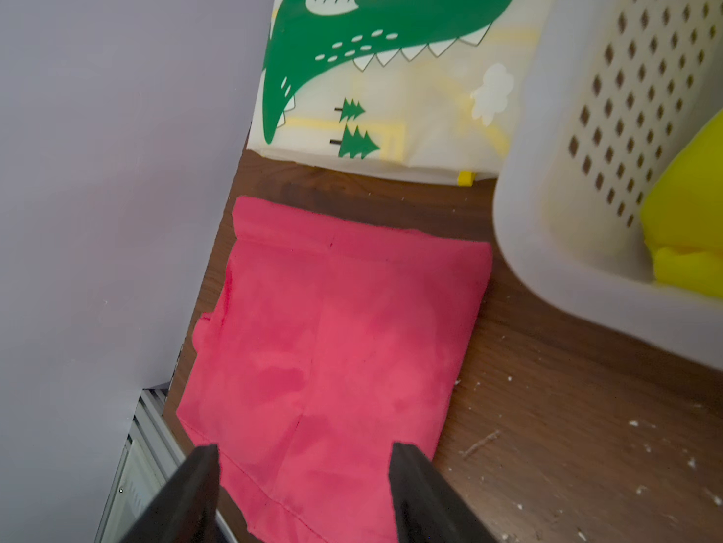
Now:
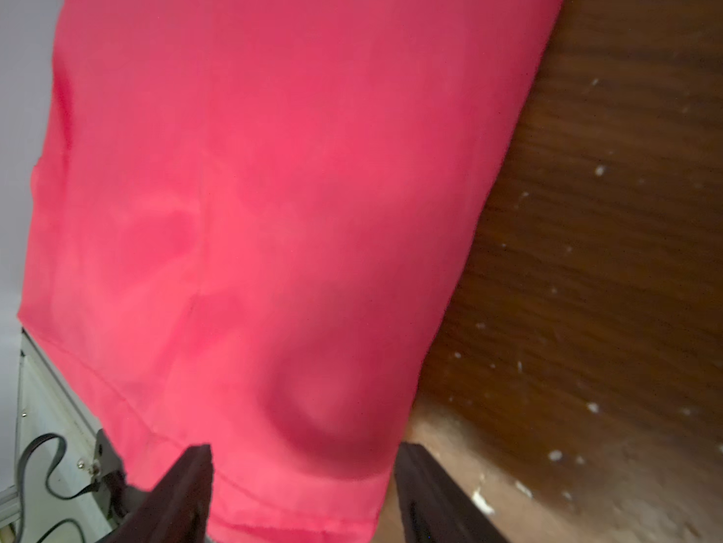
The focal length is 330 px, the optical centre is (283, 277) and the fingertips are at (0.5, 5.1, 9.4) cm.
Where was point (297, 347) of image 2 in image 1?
[361, 454]
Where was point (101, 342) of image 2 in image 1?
[232, 436]
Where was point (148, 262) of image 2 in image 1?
[278, 394]
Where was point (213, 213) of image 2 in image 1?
[316, 373]
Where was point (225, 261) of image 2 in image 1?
[324, 401]
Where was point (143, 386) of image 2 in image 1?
[261, 468]
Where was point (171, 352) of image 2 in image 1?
[283, 448]
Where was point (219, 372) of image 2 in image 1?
[313, 463]
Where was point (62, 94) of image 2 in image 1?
[228, 286]
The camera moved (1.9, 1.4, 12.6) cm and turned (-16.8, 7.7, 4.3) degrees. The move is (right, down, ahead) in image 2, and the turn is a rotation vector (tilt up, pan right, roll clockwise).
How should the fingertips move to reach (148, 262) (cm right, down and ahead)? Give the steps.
Same point in image 1: (278, 394)
Lens distortion: small
With the camera's turn undone = (278, 394) rotated by (16.8, -7.7, -4.3) degrees = (239, 295)
Shift in x = 239 − 148 = 91 px
Pixels from centre = 239 − 283 = -44 px
Depth = (focal length × move right − pixels from centre × move ahead) / shift = (330 × 1.9 − (-44) × 12.6) / 91 = (627 − (-554.4)) / 91 = 1181.4 / 91 = 13.0 cm
Right of the camera = (x − centre x) × depth / focal length = (148 − 283) × 13.0 / 330 = -5.3 cm
Down from the camera = (y − centre y) × depth / focal length = (262 − 277) × 13.0 / 330 = -0.6 cm
Offset = (right, down, depth) − fingertips = (-5.3, -0.6, 13.0) − (0.5, 5.1, 9.4) = (-5.8, -5.7, 3.6) cm
Between the fingers? no
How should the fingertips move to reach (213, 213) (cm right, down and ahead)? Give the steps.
Same point in image 1: (316, 373)
Lens distortion: small
With the camera's turn undone = (316, 373) rotated by (16.8, -7.7, -4.3) degrees = (274, 272)
Shift in x = 274 − 213 = 61 px
Pixels from centre = 274 − 283 = -9 px
Depth = (focal length × move right − pixels from centre × move ahead) / shift = (330 × 1.9 − (-9) × 12.6) / 61 = (627 − (-113.4)) / 61 = 740.4 / 61 = 12.1 cm
Right of the camera ≈ -2.6 cm
Down from the camera ≈ -2.2 cm
Offset = (right, down, depth) − fingertips = (-2.6, -2.2, 12.1) − (0.5, 5.1, 9.4) = (-3.1, -7.3, 2.7) cm
Between the fingers? no
